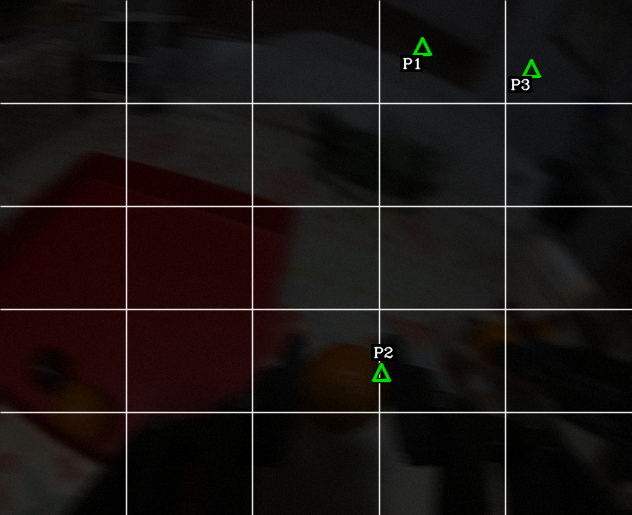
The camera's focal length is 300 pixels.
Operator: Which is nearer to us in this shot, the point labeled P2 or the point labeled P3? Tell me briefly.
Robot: The point labeled P2, I think.
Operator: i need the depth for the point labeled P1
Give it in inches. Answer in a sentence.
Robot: Its depth is about 46.4 inches.
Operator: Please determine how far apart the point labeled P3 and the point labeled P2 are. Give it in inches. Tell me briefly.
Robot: Best guess: 69.6 inches.
